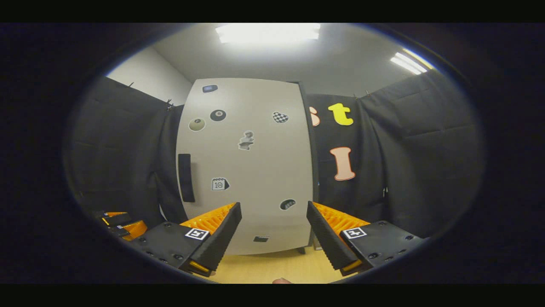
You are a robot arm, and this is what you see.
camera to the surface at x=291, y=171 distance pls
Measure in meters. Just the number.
0.345

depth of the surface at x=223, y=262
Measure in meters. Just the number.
0.457

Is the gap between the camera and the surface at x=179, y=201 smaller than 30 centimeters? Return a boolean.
false

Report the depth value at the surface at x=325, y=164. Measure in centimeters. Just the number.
87.5

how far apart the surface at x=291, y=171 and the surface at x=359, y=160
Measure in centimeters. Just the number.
75.3

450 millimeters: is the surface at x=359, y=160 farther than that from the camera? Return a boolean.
true

